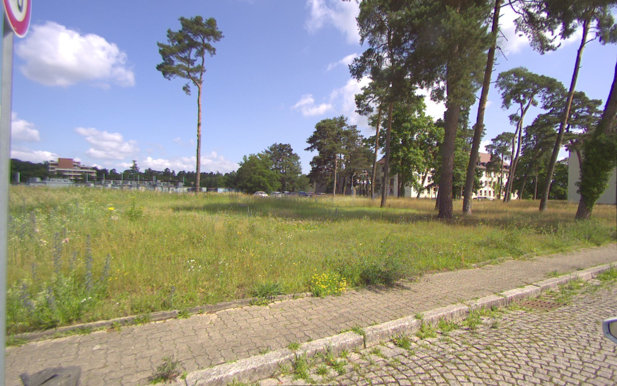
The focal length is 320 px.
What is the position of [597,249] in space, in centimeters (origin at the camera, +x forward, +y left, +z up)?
(914, -829, -151)

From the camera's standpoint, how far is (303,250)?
7730 millimetres

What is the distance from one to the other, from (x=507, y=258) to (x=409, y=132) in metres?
46.9

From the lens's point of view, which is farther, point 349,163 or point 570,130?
point 349,163

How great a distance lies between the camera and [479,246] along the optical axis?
796 cm

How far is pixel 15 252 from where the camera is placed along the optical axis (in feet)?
16.8

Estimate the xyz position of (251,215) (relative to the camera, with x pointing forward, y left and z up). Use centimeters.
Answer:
(1335, 253, -83)

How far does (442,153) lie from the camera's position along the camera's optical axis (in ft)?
52.5

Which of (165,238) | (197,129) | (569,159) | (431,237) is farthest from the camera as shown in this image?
(569,159)

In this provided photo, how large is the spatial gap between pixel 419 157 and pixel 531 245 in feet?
142

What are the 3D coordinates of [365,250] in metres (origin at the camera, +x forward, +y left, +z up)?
(7.35, -1.28, -1.24)

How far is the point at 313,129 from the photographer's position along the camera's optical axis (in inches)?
2166

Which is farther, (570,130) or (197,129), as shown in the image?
(570,130)

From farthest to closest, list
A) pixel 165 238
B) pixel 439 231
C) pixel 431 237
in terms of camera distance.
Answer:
pixel 439 231
pixel 431 237
pixel 165 238

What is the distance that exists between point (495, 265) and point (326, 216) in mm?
8339

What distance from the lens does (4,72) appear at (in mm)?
1790

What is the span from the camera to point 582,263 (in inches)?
287

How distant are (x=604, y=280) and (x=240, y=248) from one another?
24.1 ft

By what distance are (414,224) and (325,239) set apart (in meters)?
5.01

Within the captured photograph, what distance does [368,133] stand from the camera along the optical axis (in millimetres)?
55364

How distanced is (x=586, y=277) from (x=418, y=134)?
4752cm

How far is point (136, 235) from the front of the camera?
726 cm

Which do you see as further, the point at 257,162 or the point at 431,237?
the point at 257,162
